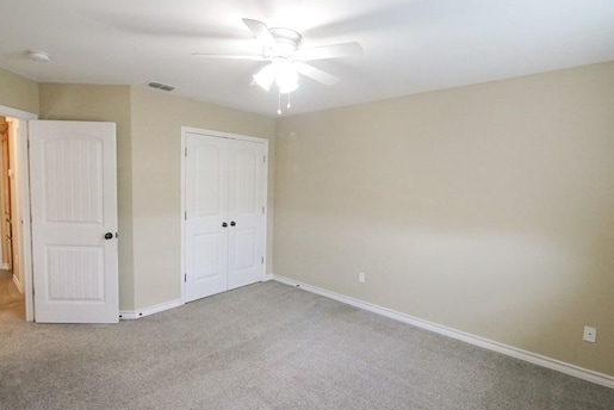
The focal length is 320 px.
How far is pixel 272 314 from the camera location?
3642mm

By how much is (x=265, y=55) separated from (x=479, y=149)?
7.04 feet

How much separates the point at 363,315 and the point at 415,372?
1.13 m

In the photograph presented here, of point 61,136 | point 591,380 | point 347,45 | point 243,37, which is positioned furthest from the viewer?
point 61,136

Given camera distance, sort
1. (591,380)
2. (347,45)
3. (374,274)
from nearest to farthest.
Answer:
(347,45) < (591,380) < (374,274)

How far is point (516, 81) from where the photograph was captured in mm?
2812

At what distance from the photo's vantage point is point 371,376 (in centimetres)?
255

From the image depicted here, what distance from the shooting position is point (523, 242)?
283 centimetres

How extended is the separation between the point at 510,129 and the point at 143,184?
142 inches

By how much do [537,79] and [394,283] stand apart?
2.32 m

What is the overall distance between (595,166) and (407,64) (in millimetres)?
1618

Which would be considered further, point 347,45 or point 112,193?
point 112,193

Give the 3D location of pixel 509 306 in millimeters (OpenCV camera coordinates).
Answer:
(1787, 902, 2924)

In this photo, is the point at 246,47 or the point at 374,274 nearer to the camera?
the point at 246,47

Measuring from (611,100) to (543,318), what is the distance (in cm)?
177

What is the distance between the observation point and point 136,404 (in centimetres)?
209

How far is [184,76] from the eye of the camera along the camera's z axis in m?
2.95

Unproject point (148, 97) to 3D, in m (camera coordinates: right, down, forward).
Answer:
(-1.70, -1.15, 3.37)

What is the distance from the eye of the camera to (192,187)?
12.7ft

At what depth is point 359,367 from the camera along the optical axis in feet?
8.72

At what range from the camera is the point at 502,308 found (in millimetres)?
2961

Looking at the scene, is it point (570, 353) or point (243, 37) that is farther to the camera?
point (570, 353)

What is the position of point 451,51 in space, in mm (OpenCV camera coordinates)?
(1027, -1096, 2344)
